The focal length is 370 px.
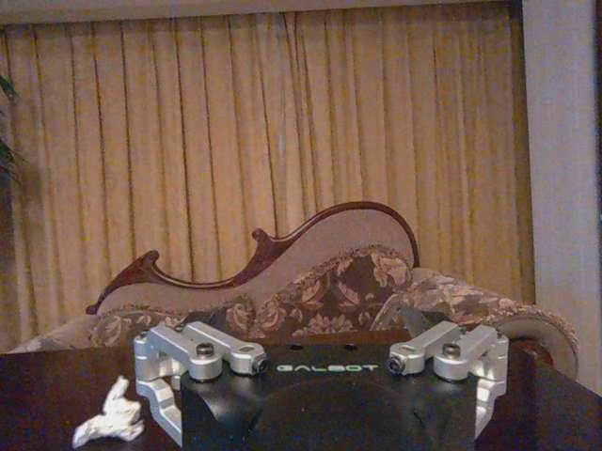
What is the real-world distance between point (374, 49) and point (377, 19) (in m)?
0.201

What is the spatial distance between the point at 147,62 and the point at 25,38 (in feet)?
2.552

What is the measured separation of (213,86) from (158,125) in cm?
43.7

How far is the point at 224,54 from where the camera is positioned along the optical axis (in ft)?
7.766

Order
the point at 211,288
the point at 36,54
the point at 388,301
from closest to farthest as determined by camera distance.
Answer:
the point at 388,301, the point at 211,288, the point at 36,54

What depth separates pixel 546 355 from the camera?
3.408ft

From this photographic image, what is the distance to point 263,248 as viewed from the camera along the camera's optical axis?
1.919 metres

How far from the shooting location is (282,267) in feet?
6.142

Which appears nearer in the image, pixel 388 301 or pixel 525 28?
pixel 388 301

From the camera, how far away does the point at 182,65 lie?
236.2 cm

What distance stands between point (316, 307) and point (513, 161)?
5.914ft

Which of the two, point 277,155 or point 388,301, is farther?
point 277,155

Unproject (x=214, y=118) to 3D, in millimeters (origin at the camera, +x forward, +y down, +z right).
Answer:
(2379, -708, -529)

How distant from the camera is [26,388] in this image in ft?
1.837

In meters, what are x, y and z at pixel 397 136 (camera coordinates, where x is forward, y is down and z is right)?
(2.438, -0.607, 0.669)

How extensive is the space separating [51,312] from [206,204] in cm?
123.7

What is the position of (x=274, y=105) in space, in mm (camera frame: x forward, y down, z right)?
(2388, -796, -146)

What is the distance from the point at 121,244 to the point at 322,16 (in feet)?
6.560

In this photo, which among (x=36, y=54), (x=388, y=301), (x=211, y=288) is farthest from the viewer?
(x=36, y=54)

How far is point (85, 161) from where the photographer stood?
236.7 cm

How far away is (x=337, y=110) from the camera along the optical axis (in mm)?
2419

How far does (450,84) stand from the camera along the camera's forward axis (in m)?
2.438

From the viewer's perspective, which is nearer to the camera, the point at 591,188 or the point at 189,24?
the point at 591,188
